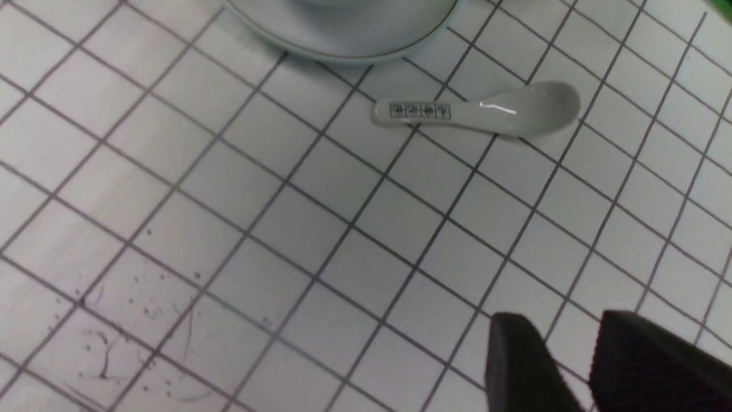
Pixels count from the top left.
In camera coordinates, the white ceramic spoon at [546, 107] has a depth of 34.4 cm.
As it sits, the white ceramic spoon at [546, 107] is 2.8 cm tall.
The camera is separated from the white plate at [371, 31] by 33.7 cm.
